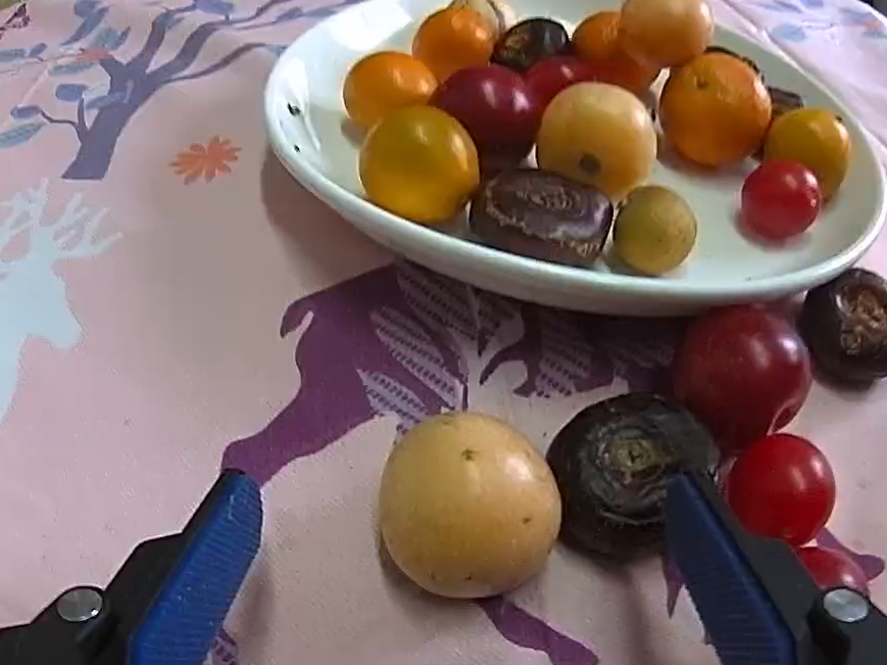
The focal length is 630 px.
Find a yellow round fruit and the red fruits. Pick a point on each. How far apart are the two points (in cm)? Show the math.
Yellow round fruit: at (467, 505), depth ≈ 11.6 cm
Red fruits: at (741, 362), depth ≈ 14.6 cm
Offset across the image ≈ 7.3 cm
Depth offset = 14.6 - 11.6 = 3.0 cm
Total distance = √(offset across the image² + depth offset²) = √(7.3² + 3.0²) = 7.9 cm
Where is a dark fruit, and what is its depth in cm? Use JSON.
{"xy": [629, 469], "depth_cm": 13.7}
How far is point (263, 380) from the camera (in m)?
0.176
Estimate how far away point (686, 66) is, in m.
0.230
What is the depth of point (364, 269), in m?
0.208
